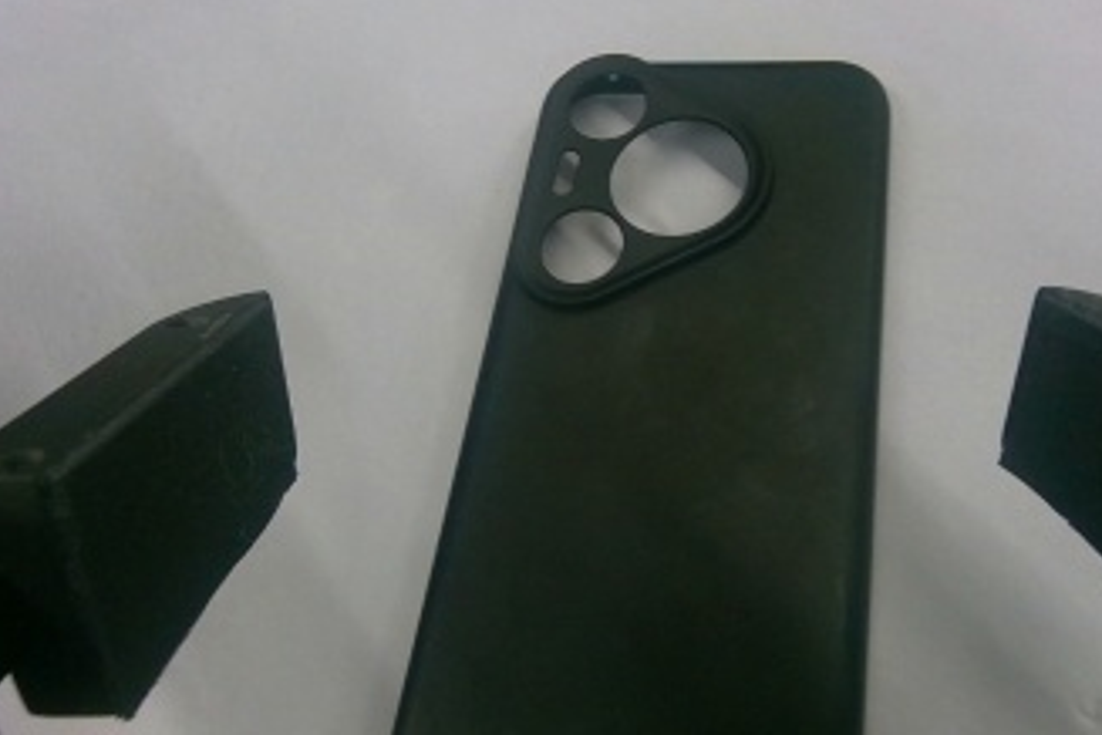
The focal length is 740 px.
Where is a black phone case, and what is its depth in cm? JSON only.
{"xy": [648, 588], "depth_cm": 12.6}
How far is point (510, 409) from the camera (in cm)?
14.4
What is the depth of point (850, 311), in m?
0.14
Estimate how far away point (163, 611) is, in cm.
6.4
